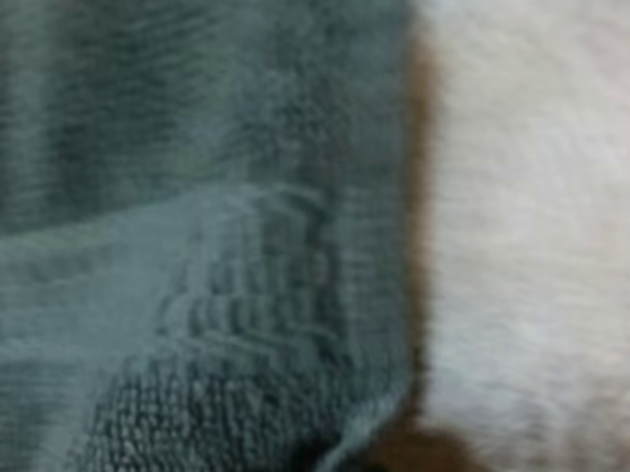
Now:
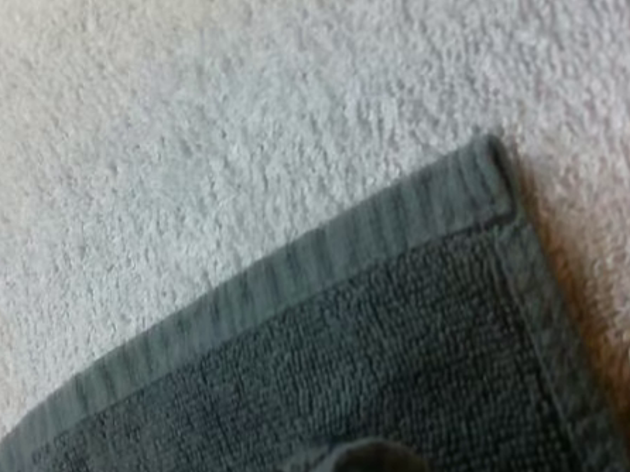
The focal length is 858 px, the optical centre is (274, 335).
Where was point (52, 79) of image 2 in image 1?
out of view
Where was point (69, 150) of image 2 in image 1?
out of view
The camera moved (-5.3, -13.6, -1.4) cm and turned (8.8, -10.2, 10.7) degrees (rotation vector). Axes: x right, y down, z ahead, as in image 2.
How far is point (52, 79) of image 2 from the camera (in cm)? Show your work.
Same point in image 1: out of view, so can't triangulate
Estimated depth: about 25.3 cm
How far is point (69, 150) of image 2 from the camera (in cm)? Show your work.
Same point in image 1: out of view, so can't triangulate
Estimated depth: about 25.2 cm
